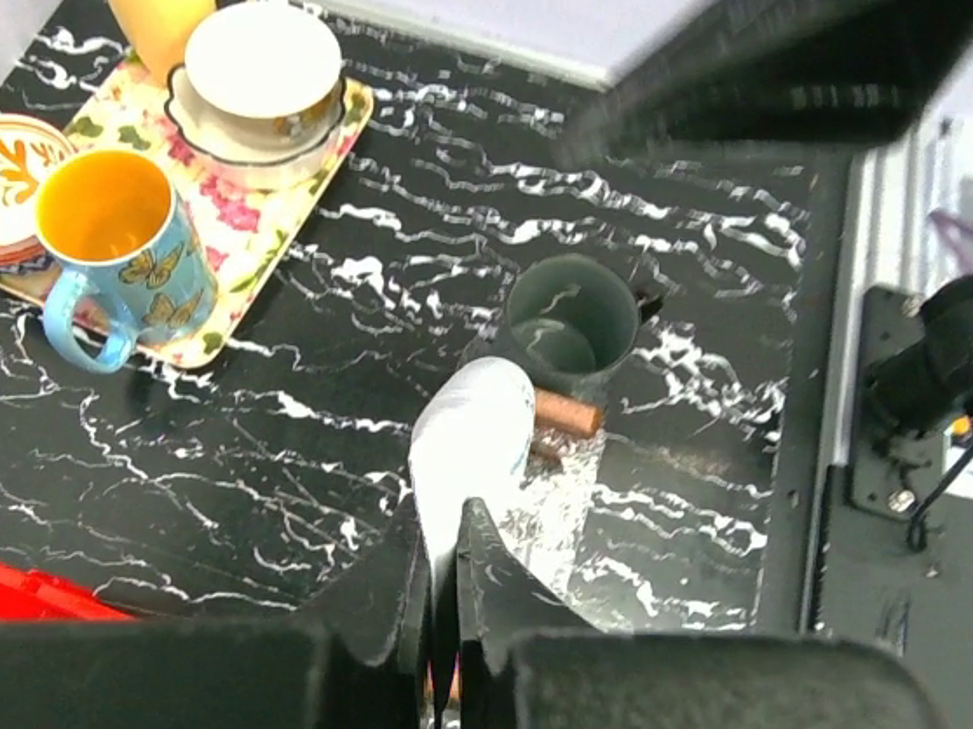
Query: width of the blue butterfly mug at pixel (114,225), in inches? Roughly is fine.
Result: 3 inches.
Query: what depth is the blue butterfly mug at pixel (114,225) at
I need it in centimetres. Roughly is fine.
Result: 46 centimetres.
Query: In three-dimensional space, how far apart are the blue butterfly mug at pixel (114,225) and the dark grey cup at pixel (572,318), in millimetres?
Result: 330 millimetres.
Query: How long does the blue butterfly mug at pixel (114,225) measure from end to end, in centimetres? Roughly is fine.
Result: 13 centimetres.
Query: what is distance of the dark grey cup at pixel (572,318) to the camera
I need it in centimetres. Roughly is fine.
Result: 51 centimetres.
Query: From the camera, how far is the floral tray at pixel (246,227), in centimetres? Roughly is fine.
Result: 54 centimetres.
